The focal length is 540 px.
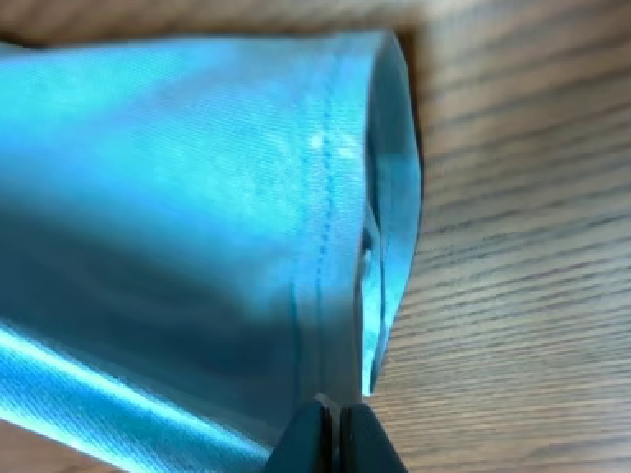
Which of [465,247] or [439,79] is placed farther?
[465,247]

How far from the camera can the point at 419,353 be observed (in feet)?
0.654

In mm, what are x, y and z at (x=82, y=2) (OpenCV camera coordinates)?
(-74, -75, 172)

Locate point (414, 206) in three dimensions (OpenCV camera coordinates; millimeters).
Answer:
(31, -9, 164)

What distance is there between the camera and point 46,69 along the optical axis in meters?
0.168

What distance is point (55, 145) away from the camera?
16.4 cm

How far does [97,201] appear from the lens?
0.161 m

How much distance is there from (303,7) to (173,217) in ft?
0.229

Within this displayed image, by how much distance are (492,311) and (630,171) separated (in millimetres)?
63

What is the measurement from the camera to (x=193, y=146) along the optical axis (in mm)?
151

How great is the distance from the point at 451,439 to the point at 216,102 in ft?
0.535

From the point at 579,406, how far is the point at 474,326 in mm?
49

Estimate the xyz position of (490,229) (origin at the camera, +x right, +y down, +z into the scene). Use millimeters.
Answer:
(54, -2, 163)

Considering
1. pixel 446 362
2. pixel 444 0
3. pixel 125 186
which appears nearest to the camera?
pixel 444 0

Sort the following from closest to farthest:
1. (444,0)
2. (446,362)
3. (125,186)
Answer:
(444,0) < (125,186) < (446,362)

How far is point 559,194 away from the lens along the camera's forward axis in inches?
5.90

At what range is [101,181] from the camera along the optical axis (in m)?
0.161

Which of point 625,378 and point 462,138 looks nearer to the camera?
point 462,138

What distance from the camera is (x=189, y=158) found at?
15.2 cm

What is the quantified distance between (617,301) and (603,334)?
0.045 feet

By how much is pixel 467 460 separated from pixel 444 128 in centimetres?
14.6

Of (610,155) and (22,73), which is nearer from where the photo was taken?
(610,155)

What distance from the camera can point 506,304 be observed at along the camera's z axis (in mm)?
175
